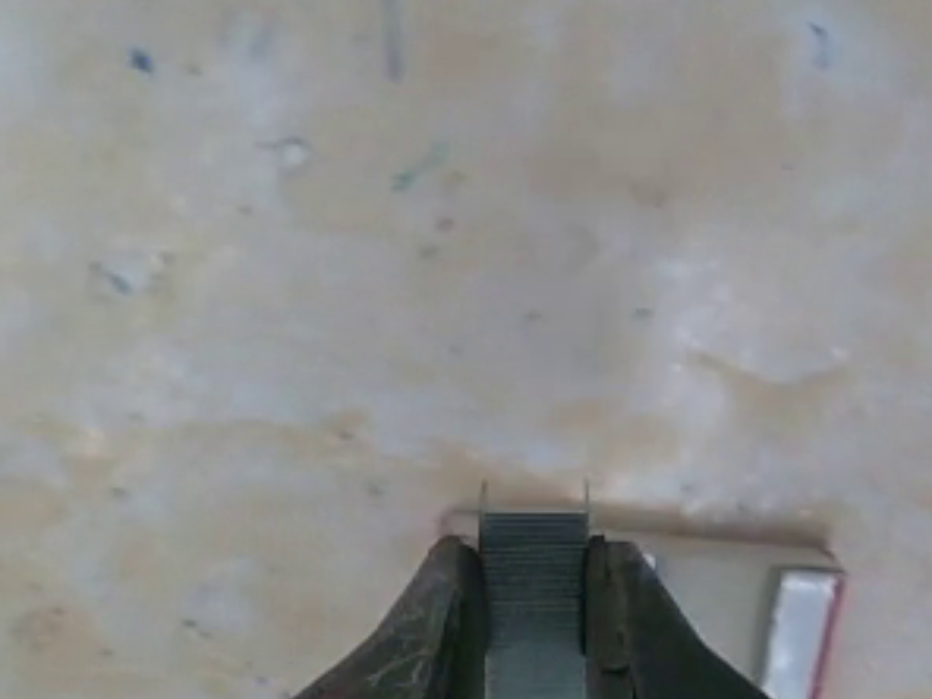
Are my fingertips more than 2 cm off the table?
Yep
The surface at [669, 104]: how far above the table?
Its height is 0.0 cm.
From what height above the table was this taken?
The camera is at 19.5 cm.
